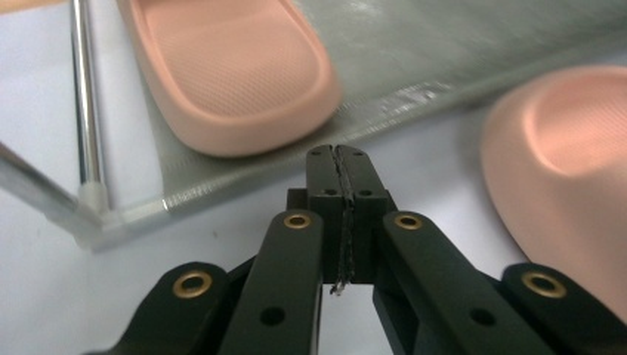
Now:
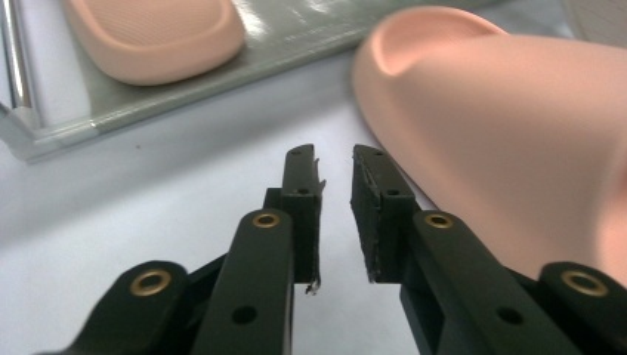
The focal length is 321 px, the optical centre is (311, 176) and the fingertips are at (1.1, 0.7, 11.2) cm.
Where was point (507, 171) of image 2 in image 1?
out of view
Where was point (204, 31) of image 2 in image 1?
[299, 98]
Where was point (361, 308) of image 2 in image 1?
out of view
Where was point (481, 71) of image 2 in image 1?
out of view
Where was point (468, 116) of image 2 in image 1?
out of view
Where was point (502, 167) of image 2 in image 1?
out of view
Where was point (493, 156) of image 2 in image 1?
out of view
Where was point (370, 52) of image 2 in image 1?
[520, 133]
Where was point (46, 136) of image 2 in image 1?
[115, 221]
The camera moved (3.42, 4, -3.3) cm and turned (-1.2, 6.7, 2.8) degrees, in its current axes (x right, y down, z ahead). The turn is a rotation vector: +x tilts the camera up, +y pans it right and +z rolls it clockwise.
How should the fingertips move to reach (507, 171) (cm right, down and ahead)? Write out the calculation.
In image 1: out of view, so can't triangulate
Depth by eye ≈ 11.8 cm
Right of the camera = (x − centre x) × depth ÷ focal length = (507 − 311) × 11.8 ÷ 321 = 7.2 cm
Down from the camera = (y − centre y) × depth ÷ focal length = (171 − 176) × 11.8 ÷ 321 = -0.2 cm
From the fingertips = (right, down, depth) − fingertips = (7.2, -0.2, 11.8) − (1.1, 0.7, 11.2) = (6.1, -0.9, 0.6) cm
Between the fingers? no
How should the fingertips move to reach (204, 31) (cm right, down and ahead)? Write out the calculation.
In image 1: (299, 98)
Lens distortion: small
Without the rotation = (299, 98) rotated by (1.2, -6.7, -2.8) degrees = (257, 91)
Shift in y = 91 − 31 = 60 px
Pixels from centre = 91 − 176 = -85 px
Depth = (focal length × move down − pixels from centre × move ahead) ÷ shift = (321 × 4 − (-85) × (-3.3)) ÷ 60 = (1284 − 280.5) ÷ 60 = 1003.5 ÷ 60 = 16.7 cm
Right of the camera = (x − centre x) × depth ÷ focal length = (204 − 311) × 16.7 ÷ 321 = -5.6 cm
Down from the camera = (y − centre y) × depth ÷ focal length = (31 − 176) × 16.7 ÷ 321 = -7.5 cm
From the fingertips = (right, down, depth) − fingertips = (-5.6, -7.5, 16.7) − (1.1, 0.7, 11.2) = (-6.7, -8.2, 5.5) cm
Between the fingers? no
